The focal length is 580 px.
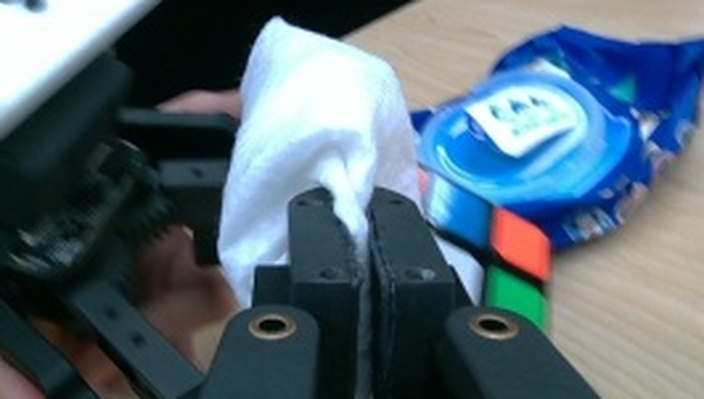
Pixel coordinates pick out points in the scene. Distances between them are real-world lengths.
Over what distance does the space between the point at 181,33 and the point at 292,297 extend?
0.763 metres

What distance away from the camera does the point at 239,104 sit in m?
0.196

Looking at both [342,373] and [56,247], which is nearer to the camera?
[342,373]

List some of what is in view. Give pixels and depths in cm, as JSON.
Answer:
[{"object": "cube", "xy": [501, 244], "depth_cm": 13.4}, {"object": "white wipe", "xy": [310, 122], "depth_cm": 10.5}]

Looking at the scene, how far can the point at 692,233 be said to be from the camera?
26.7cm

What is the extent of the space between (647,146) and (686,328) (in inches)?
3.70

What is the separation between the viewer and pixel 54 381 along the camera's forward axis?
0.411 ft

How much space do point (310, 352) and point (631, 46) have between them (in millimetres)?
340

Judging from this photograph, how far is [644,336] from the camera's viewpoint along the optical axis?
9.10 inches

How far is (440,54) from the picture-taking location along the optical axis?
1.510 ft

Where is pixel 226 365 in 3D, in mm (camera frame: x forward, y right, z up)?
(62, -14, -18)

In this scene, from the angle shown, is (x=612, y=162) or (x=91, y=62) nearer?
(x=91, y=62)

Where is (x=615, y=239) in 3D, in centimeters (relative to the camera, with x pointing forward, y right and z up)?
(27.3, 11.9, -1.8)

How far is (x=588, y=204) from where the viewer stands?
0.257 metres

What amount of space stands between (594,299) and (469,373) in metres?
0.204

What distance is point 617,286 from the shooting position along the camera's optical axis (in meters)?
0.252

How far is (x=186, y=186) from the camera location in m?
0.164

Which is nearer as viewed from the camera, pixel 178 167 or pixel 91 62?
pixel 91 62
